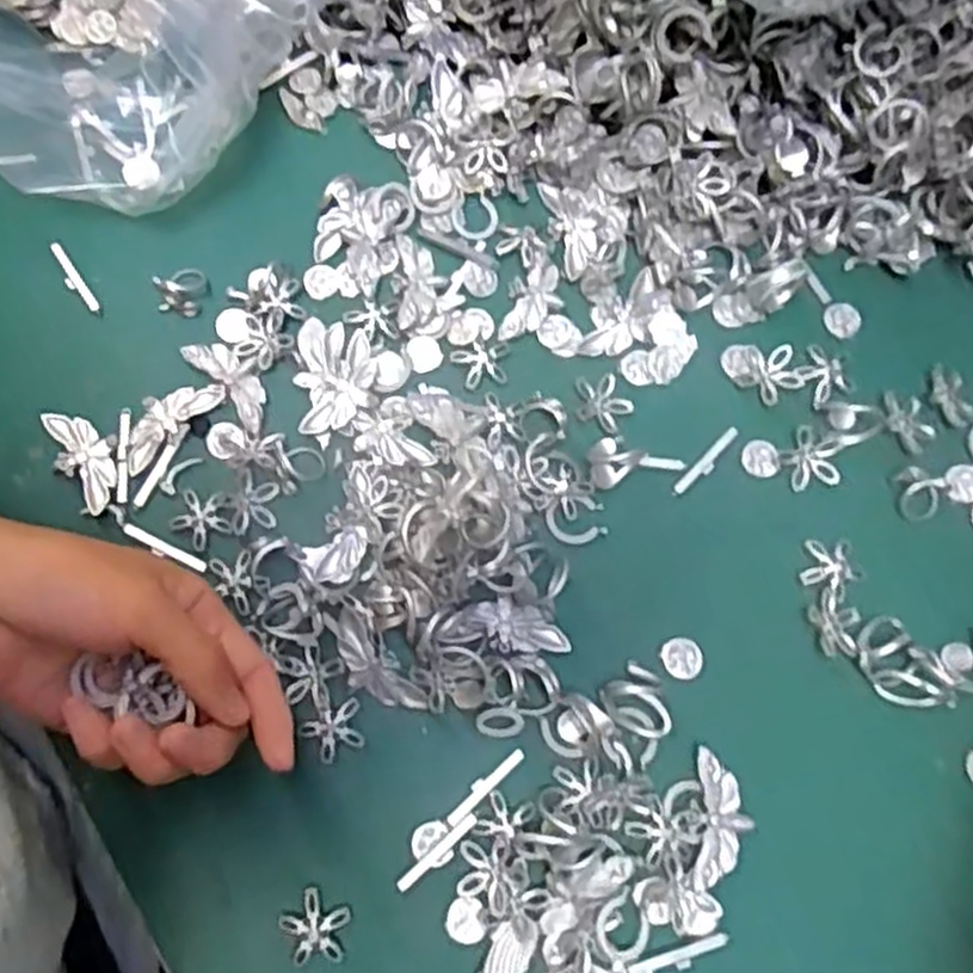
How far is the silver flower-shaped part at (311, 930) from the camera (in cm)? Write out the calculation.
Edges: (307, 886), (307, 963)
Actual span ≈ 2.8 cm
Span in the image = 963 − 886 = 77 px
Focal length ≈ 910 px
Depth = focal length × actual span / span in the image = 910 × 2.8 / 77 = 33.1 cm
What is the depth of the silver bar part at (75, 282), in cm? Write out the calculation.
Edges: (50, 243), (97, 314)
Actual span ≈ 3.7 cm
Span in the image = √((97 − 50)² + (314 − 243)²) = 85 px
Depth = focal length × actual span / span in the image = 910 × 3.7 / 85 = 39.6 cm
